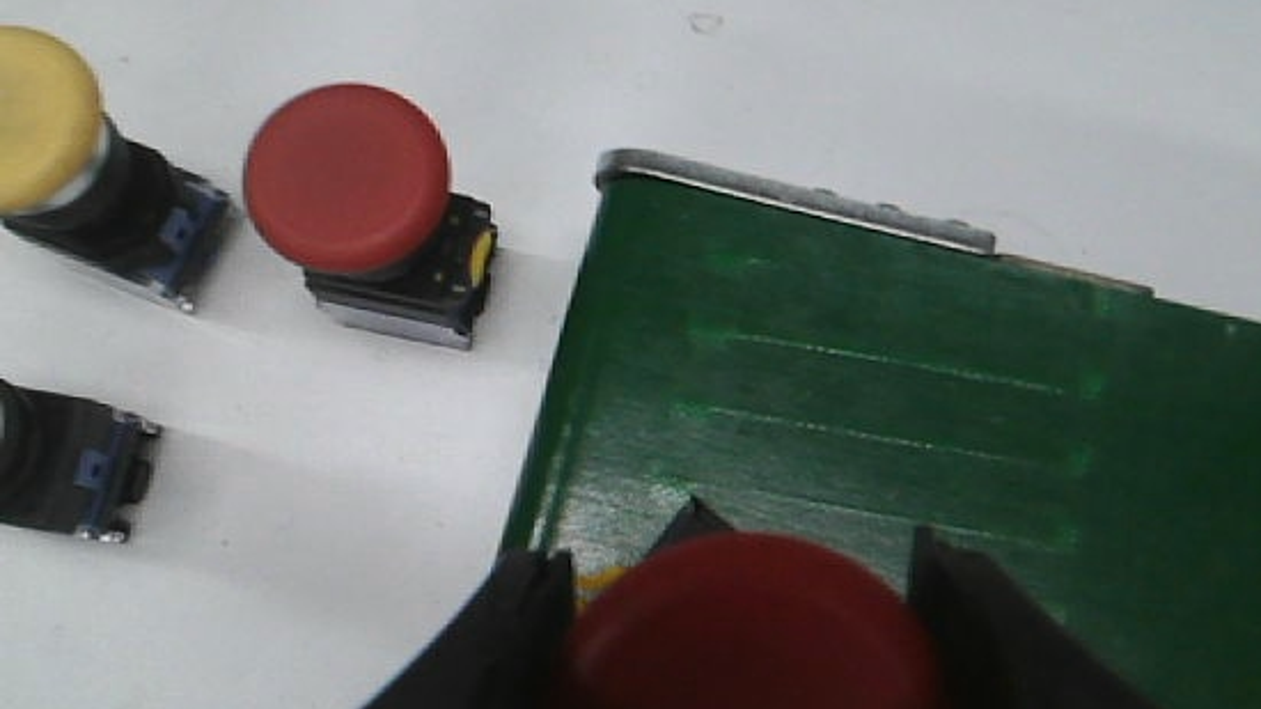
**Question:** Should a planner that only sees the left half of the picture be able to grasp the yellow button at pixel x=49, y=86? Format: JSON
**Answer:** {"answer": "yes"}

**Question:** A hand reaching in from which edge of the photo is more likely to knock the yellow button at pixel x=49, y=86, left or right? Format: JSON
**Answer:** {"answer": "left"}

